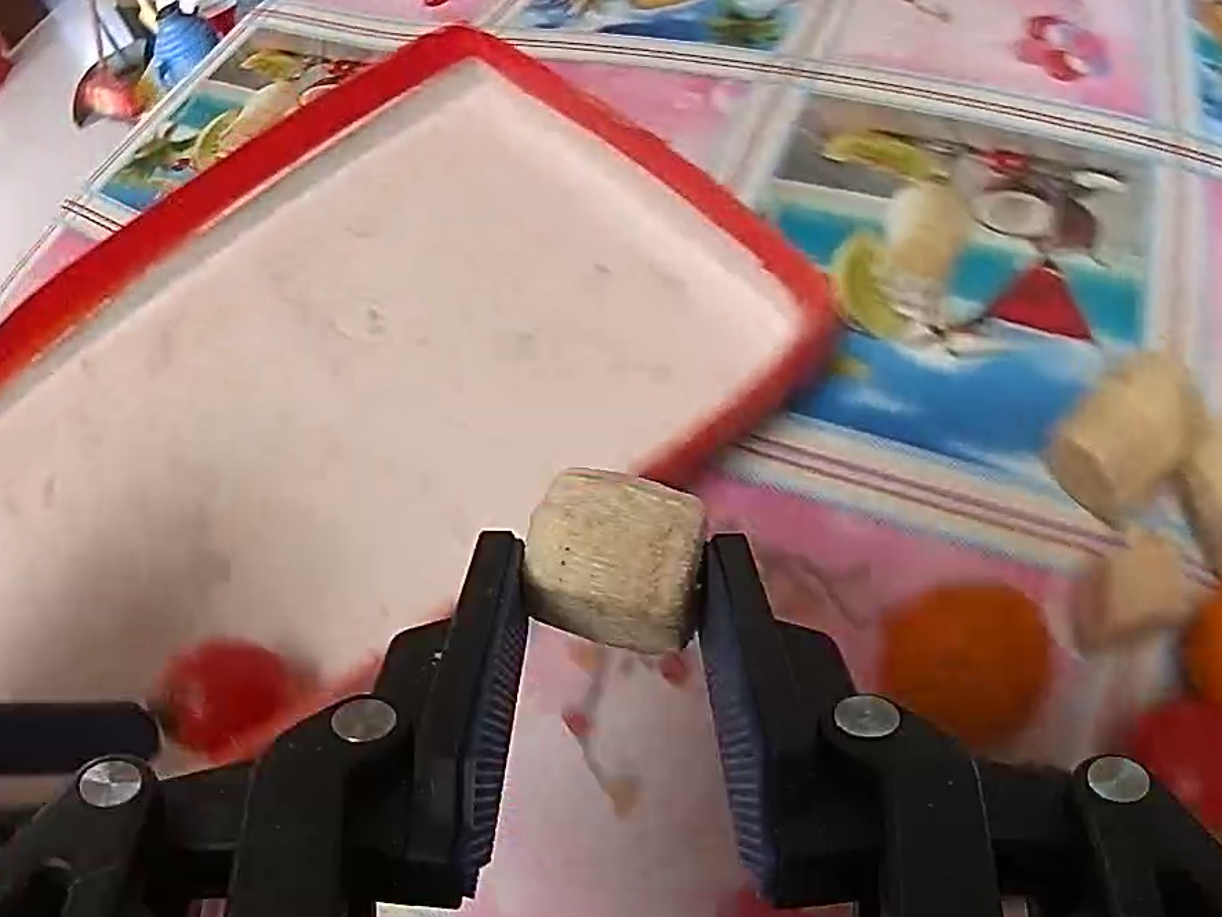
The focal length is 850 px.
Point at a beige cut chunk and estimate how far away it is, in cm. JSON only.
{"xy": [610, 550], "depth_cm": 11.5}
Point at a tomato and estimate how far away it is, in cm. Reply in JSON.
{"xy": [1185, 743], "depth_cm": 12.1}
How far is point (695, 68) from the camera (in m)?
0.309
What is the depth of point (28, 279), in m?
0.318
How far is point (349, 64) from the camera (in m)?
0.372
